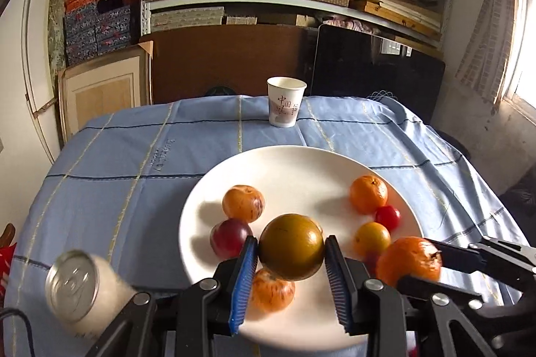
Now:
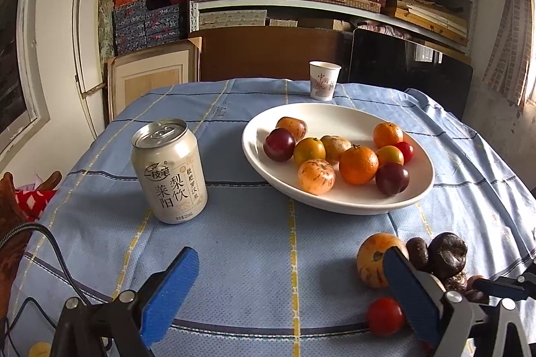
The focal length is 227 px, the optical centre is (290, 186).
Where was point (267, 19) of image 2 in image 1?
[224, 17]
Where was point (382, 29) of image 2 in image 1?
[349, 24]
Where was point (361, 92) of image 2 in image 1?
[329, 108]
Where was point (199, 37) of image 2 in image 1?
[150, 41]
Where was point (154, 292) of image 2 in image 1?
on the gripper
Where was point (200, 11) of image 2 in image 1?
[152, 11]
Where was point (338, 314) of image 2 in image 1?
out of view
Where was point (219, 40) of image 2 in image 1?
[172, 44]
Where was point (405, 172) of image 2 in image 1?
hidden
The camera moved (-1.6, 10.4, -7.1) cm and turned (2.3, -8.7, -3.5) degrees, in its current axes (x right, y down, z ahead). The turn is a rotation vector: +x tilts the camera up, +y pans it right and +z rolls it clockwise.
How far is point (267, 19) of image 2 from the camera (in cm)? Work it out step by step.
In image 1: (224, 17)
Lens distortion: too large to triangulate
Depth ≈ 106.0 cm
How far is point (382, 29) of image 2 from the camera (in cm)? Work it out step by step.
In image 1: (349, 24)
Lens distortion: too large to triangulate
Depth ≈ 107.4 cm
